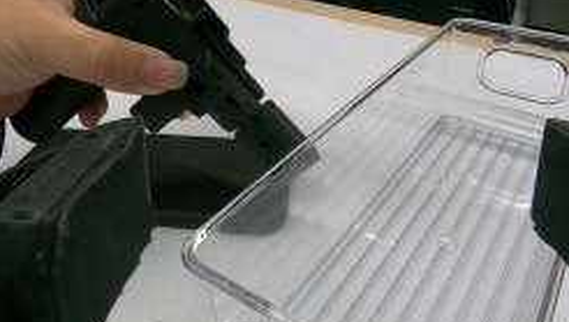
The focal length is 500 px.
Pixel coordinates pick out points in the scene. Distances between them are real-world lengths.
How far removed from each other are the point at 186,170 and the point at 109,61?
11.1 centimetres

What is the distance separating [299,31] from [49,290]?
1.541 feet

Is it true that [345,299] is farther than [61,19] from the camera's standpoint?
Yes

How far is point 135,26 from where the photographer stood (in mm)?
206

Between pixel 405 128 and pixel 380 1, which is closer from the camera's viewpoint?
pixel 405 128

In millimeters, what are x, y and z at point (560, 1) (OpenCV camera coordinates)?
(859, -494, 1488)

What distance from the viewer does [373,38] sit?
49.0 centimetres

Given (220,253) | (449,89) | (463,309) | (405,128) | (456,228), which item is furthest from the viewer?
(449,89)

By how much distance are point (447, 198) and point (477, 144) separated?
6.3 centimetres

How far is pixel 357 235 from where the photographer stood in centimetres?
26.1

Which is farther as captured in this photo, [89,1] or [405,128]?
[405,128]

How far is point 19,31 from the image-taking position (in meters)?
0.197

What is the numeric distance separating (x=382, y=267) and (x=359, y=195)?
4.0 centimetres

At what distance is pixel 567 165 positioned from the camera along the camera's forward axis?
8.2 centimetres

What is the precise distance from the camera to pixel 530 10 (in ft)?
5.108

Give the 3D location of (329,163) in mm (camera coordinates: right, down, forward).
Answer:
(20, 1, 219)

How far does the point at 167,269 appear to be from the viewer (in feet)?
0.811

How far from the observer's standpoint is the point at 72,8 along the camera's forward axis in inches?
8.42

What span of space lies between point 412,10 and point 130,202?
82.32 inches

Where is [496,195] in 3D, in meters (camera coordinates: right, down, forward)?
(0.119, 0.019, 0.282)

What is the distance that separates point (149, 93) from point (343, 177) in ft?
0.314

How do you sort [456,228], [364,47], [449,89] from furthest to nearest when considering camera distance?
[364,47] → [449,89] → [456,228]

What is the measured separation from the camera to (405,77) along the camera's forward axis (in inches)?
10.57
